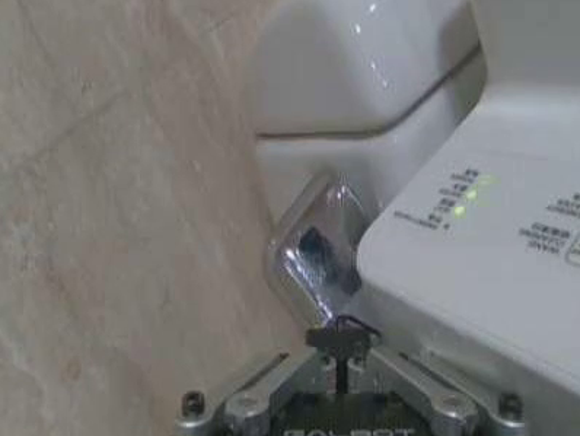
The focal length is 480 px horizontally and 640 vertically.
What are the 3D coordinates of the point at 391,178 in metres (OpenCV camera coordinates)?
(0.053, -0.016, 0.246)

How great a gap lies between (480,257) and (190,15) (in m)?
0.304

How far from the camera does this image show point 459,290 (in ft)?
0.494

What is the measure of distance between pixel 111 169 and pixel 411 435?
30.1 cm

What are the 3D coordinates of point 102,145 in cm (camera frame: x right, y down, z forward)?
(-13.9, -4.1, 36.1)

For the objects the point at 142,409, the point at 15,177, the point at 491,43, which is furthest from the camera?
the point at 142,409

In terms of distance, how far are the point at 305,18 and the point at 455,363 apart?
0.175 metres

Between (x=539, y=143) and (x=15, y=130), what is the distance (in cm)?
32.7

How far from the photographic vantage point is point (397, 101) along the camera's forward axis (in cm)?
24.2

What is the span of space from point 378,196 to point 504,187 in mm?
88

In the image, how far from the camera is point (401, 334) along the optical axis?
0.559ft

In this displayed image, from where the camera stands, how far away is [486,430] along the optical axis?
12.2 cm

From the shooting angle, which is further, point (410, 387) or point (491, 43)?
point (491, 43)

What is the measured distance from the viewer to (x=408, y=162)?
0.796 ft

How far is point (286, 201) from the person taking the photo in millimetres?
357

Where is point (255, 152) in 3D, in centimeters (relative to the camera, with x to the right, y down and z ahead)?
(-2.7, -4.0, 38.0)

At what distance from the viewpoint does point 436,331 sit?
0.502ft

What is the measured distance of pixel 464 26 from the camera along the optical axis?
25.5 cm

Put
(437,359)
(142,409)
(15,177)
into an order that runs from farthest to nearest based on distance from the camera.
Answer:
(142,409)
(15,177)
(437,359)

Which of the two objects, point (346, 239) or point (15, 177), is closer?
point (346, 239)

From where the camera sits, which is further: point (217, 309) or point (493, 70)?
point (217, 309)

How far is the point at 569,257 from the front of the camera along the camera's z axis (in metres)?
0.139

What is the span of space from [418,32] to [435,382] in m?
0.157
